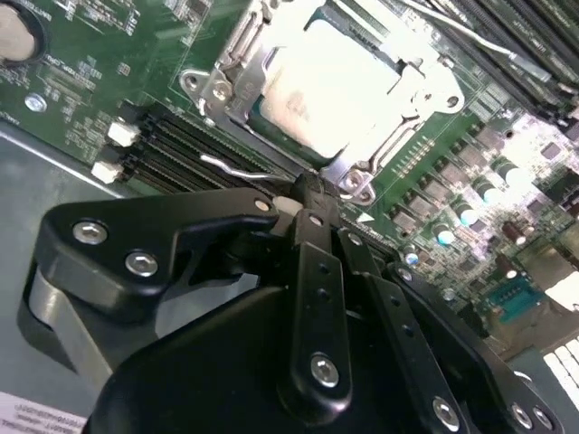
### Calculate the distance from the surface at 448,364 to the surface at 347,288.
33 mm

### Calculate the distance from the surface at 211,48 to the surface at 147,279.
108 mm

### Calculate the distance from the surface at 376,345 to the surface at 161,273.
50 mm

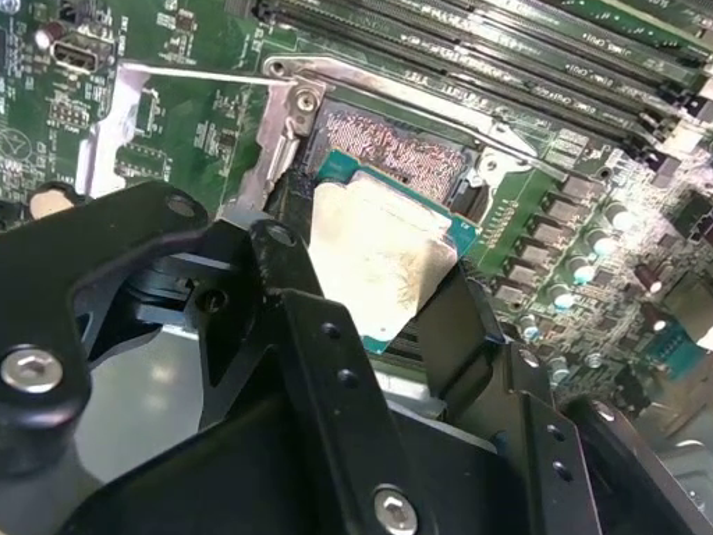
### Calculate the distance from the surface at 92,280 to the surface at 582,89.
171 mm

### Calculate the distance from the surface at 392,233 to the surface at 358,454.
82 mm

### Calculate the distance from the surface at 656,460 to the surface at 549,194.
126 mm

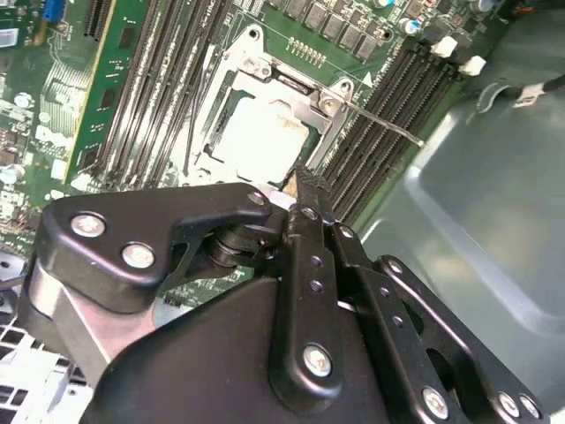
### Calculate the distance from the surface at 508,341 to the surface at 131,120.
201 mm

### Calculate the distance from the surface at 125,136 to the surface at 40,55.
53 mm

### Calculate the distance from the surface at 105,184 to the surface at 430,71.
190 mm

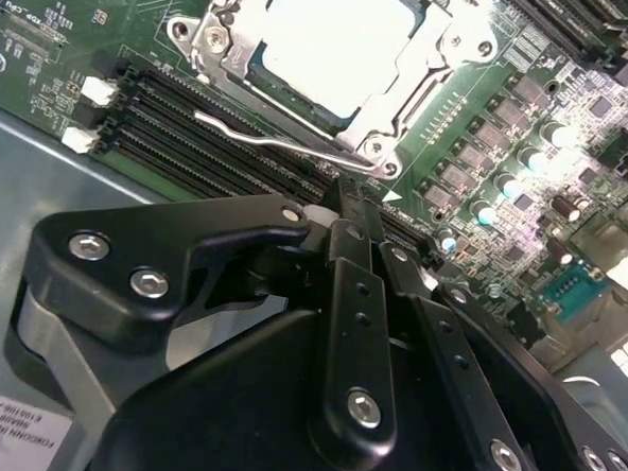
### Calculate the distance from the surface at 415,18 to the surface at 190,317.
119 mm

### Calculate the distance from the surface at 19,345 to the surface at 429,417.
74 mm

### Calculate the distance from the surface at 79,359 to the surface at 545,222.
185 mm

